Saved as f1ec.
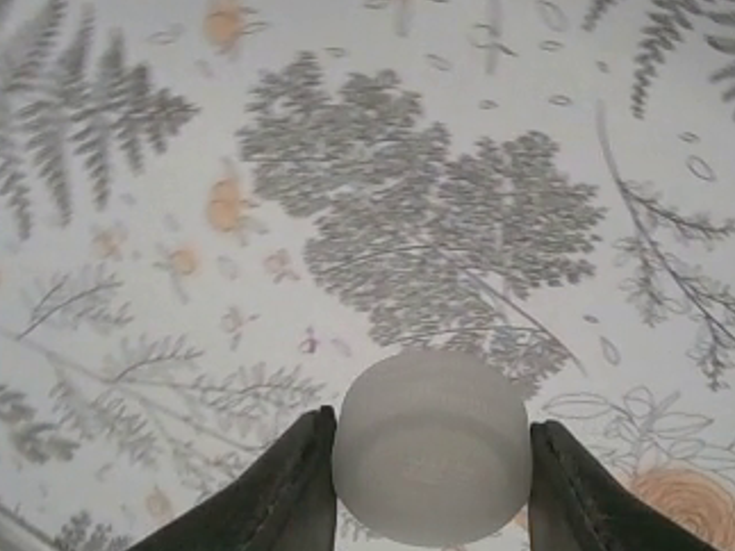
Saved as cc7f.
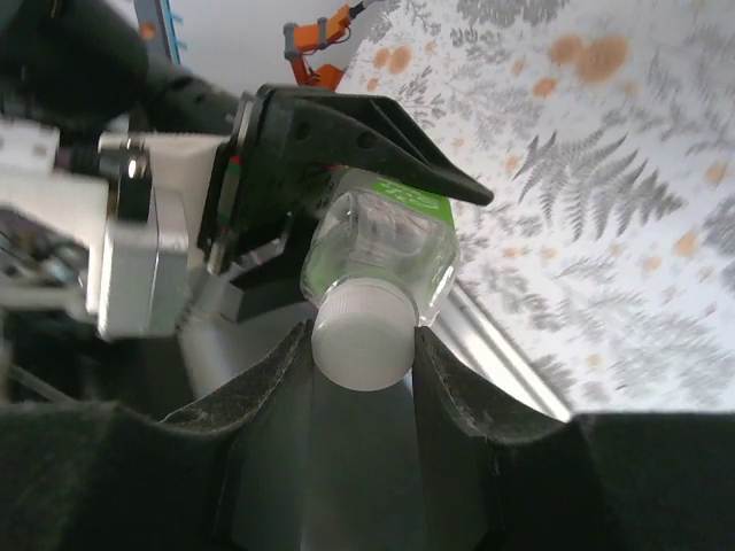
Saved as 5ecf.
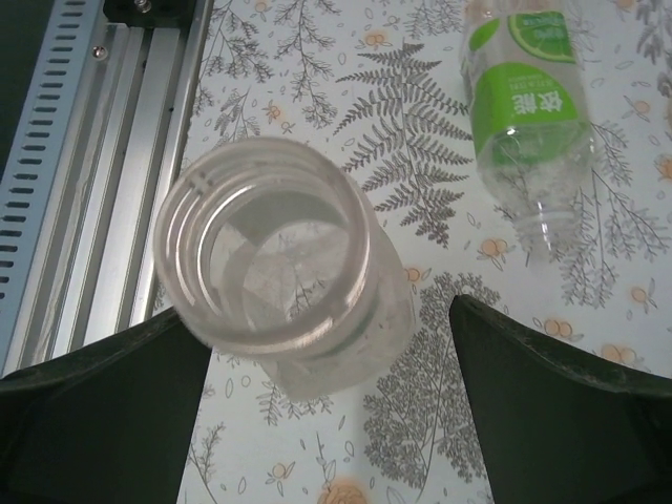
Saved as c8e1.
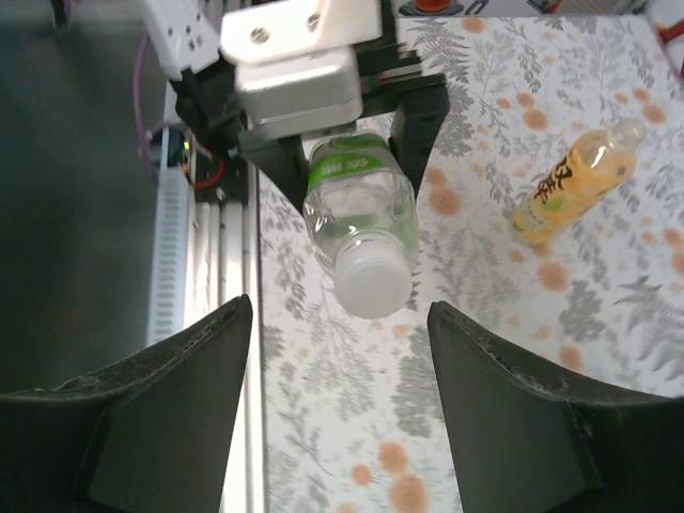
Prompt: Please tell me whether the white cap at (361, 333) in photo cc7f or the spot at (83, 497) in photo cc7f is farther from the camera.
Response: The white cap at (361, 333) in photo cc7f.

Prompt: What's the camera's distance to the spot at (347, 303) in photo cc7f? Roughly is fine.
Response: 135 mm.

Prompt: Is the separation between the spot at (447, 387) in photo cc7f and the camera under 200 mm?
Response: Yes.

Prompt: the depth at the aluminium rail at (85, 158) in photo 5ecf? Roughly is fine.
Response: 304 mm.

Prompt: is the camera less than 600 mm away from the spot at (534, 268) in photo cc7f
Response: Yes.

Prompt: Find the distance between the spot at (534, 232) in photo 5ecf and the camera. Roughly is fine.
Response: 257 mm.

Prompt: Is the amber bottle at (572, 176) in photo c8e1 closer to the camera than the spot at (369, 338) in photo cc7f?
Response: No.

